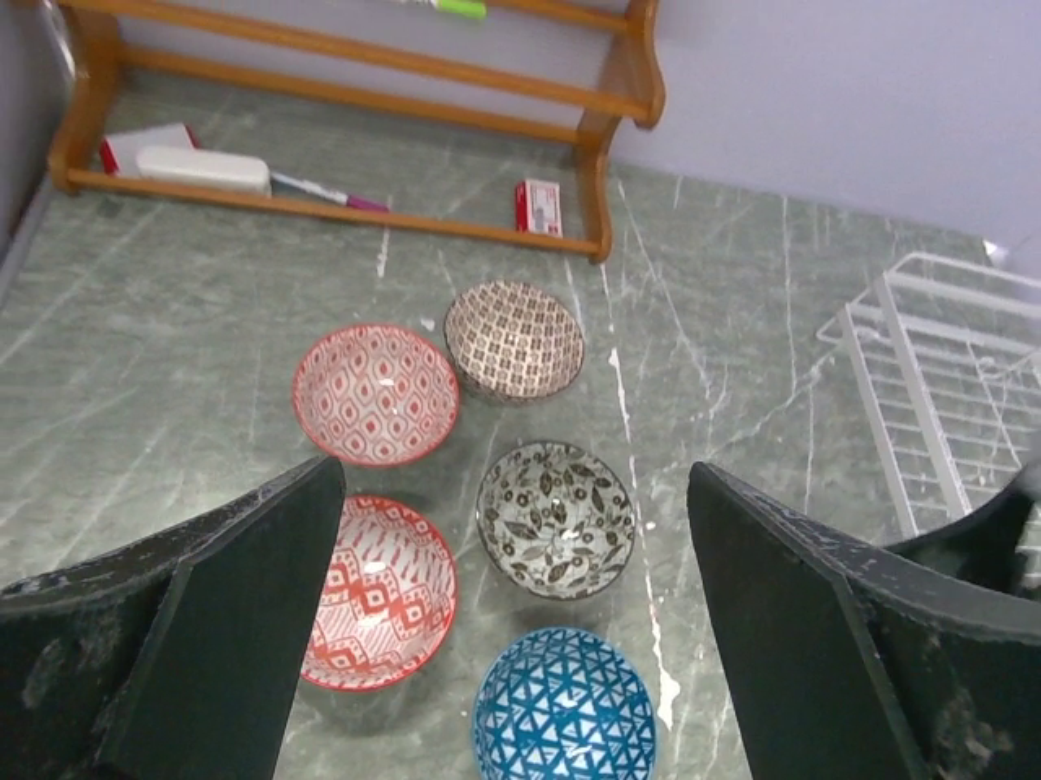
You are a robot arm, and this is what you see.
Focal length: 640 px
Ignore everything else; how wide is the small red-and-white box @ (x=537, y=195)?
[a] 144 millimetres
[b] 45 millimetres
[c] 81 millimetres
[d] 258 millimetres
b
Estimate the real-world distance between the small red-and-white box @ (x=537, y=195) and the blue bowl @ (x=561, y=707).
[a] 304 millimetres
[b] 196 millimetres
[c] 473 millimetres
c
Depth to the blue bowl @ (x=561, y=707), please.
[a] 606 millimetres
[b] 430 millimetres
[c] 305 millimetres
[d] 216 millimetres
b
